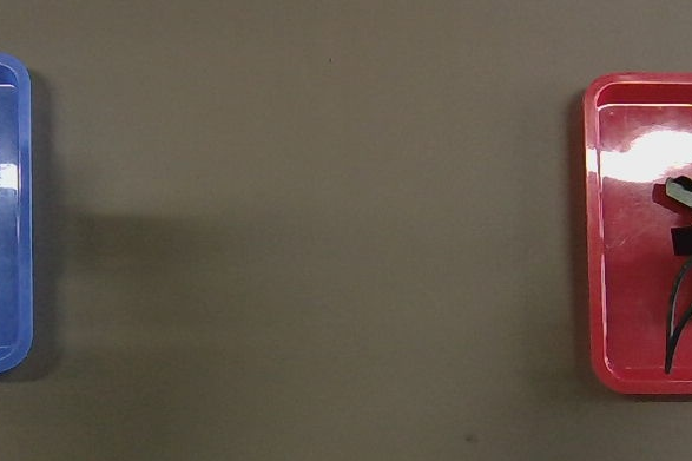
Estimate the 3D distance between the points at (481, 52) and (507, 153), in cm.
11.6
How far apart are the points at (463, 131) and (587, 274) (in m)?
0.20
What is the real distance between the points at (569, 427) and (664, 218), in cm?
24.1
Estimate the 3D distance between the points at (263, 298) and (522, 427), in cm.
30.1
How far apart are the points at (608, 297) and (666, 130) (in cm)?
19.7
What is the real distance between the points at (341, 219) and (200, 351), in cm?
20.3
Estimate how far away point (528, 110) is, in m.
0.88
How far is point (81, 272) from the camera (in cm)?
85.3
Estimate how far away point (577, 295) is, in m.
0.85
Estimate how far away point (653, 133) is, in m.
0.88
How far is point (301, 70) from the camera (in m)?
0.88
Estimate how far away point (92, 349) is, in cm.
84.8
